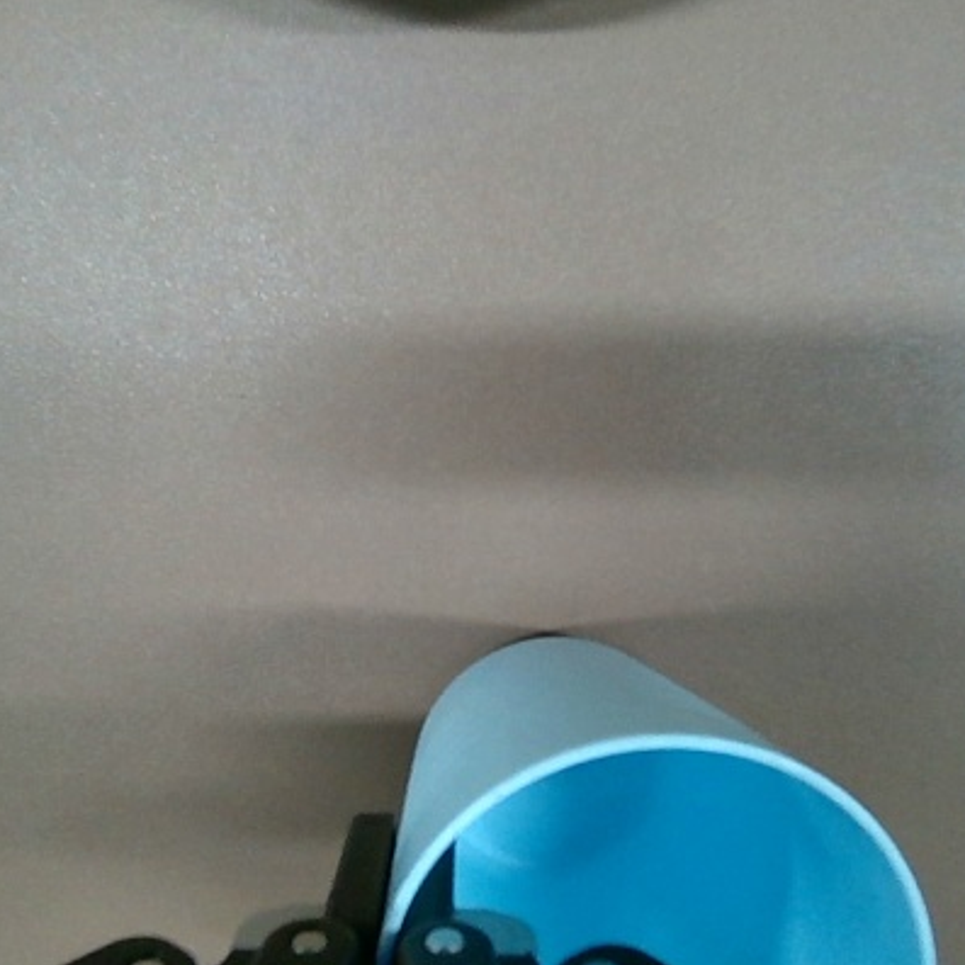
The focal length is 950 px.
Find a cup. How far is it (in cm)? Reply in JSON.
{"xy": [672, 859], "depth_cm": 18.8}
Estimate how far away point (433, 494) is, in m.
0.193
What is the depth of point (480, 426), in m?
0.190
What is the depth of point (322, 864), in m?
0.213
